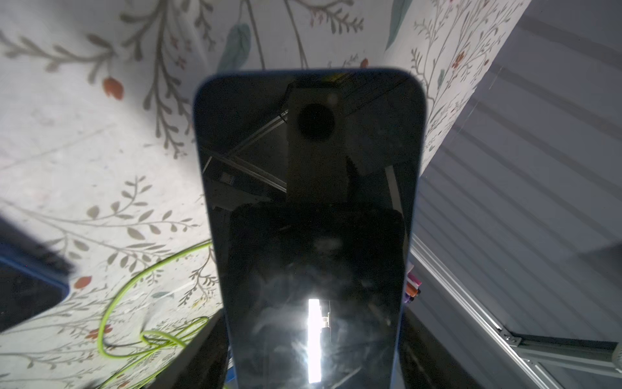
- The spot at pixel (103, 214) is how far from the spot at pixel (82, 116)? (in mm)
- Roughly 44 millimeters.
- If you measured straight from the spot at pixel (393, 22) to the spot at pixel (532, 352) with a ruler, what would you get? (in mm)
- They're about 790 millimeters apart.
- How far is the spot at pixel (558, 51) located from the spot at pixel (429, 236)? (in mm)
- About 507 millimeters apart.
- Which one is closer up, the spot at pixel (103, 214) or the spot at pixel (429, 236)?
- The spot at pixel (103, 214) is nearer.
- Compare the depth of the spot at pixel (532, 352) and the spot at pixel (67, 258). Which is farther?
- The spot at pixel (532, 352) is farther.
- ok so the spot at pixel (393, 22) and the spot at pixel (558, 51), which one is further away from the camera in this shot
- The spot at pixel (558, 51) is the more distant one.
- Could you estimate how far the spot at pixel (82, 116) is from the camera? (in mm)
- Approximately 68 millimeters.
